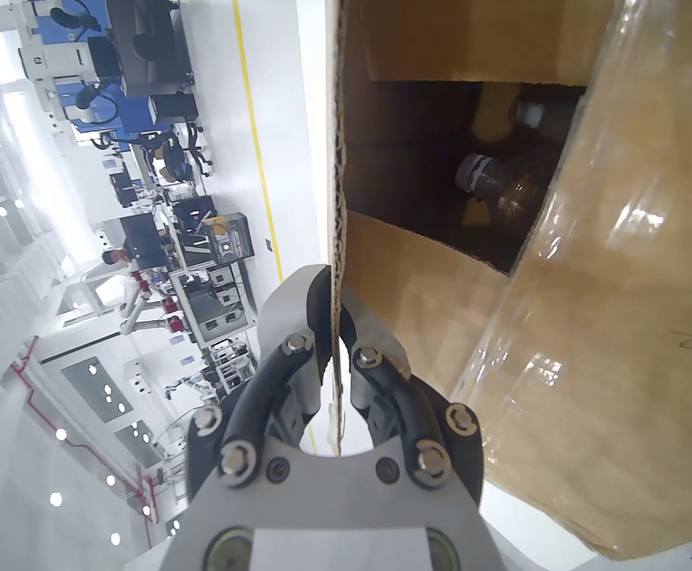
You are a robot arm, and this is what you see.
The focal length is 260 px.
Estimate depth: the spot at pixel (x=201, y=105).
Depth: 106 in.
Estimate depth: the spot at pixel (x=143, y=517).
Depth: 202 in.
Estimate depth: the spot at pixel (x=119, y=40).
Depth: 84 in.
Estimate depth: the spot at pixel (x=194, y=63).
Depth: 97 in.
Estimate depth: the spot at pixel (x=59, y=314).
Depth: 181 in.
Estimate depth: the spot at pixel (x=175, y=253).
Depth: 116 in.
